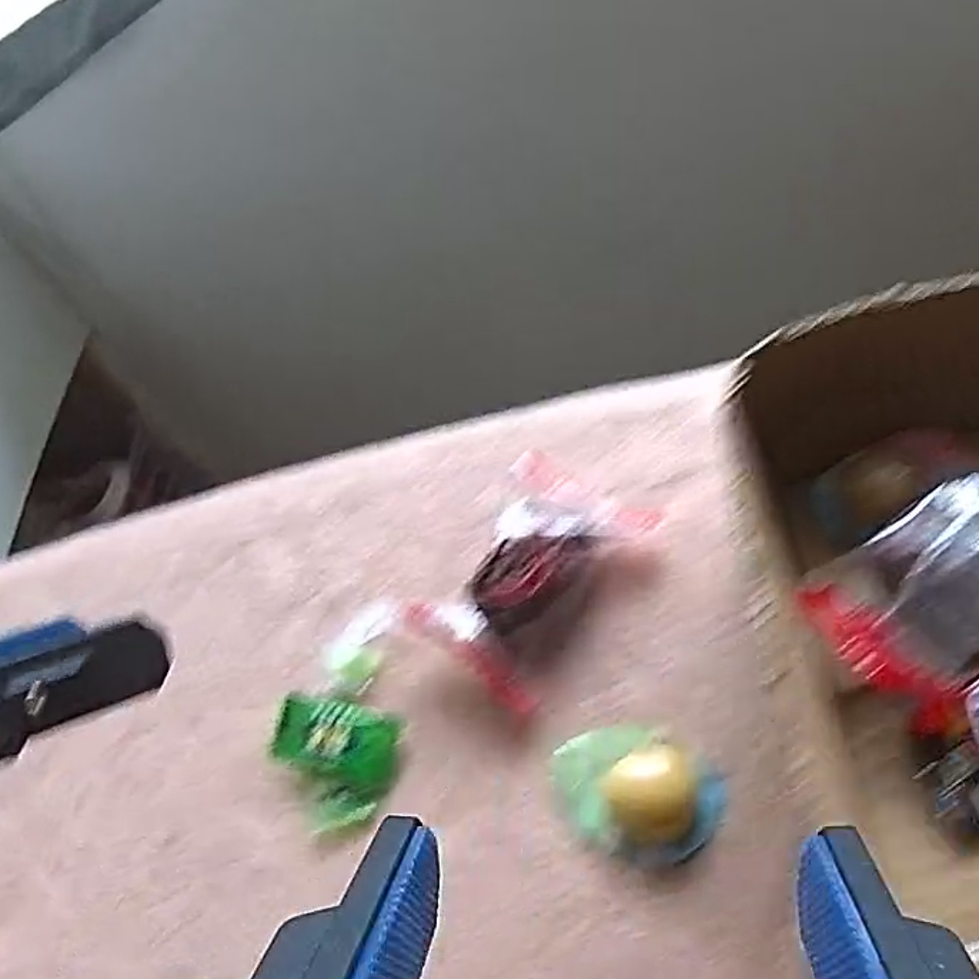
Suppose the round yellow sweet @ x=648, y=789 gets bumped leftward in the photo. Does that move it toward the centre?
Answer:
yes
Does a rightward nudge carry the round yellow sweet toward the centre or away from the centre of the image?
Answer:
away from the centre
